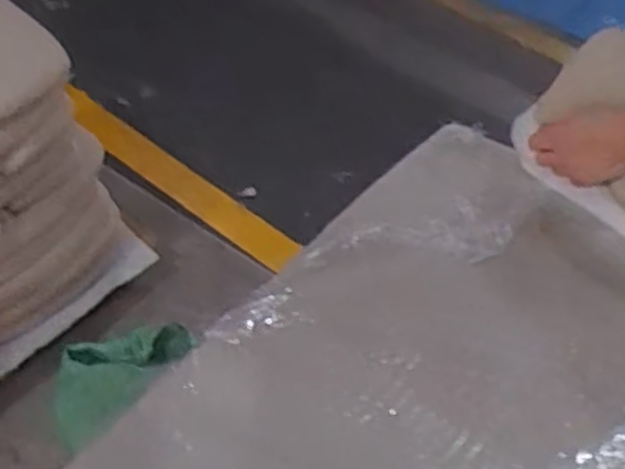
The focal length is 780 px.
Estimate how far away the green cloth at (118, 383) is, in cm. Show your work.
Endpoints: (61, 442), (184, 327)
Physical size ≈ 22.9 cm
Size in the image = √((184 - 61)² + (442 - 327)²) = 168 px
Depth = focal length × physical size / size in the image = 780 × 22.9 / 168 = 106.3 cm
